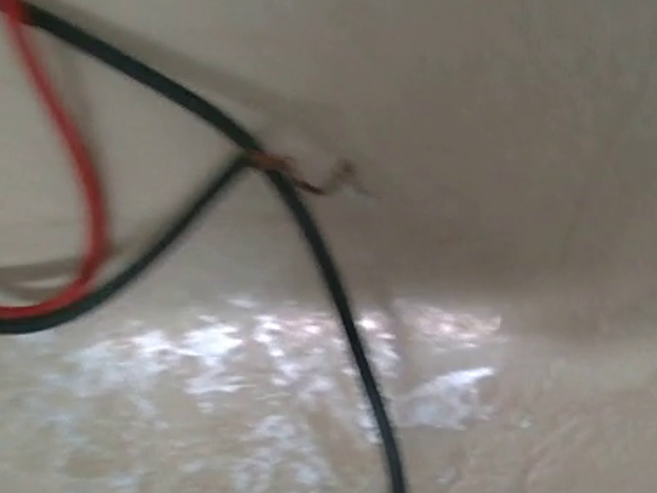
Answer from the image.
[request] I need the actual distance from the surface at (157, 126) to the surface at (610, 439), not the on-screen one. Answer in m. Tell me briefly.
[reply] roughly 0.102 m
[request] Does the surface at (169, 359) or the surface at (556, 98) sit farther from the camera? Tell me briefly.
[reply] I think the surface at (169, 359).
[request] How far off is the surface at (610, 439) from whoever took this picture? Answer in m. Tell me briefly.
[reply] Looks like 0.126 m.
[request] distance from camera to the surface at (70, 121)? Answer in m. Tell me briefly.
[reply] Looks like 0.126 m.
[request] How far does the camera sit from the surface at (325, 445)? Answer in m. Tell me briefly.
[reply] It's about 0.139 m away.
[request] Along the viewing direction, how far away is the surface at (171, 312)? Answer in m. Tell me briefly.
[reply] Roughly 0.135 m.
